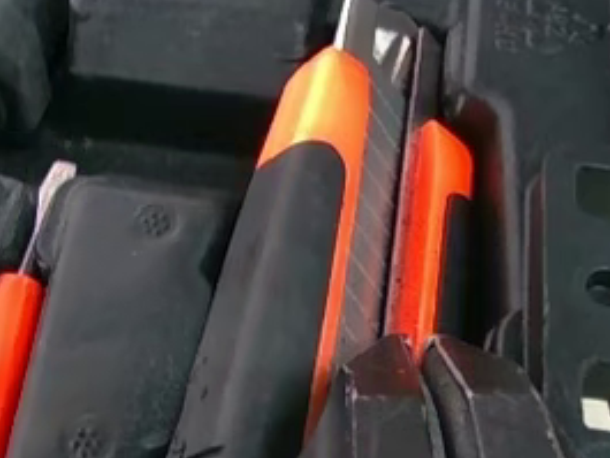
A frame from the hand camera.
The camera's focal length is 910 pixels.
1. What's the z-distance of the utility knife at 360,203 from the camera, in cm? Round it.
11
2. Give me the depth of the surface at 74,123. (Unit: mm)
134
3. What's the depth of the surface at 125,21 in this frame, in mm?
129
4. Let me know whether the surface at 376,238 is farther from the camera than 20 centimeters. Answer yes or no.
no
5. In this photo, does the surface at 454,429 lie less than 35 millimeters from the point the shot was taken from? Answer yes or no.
no
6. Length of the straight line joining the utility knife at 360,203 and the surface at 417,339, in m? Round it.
0.02
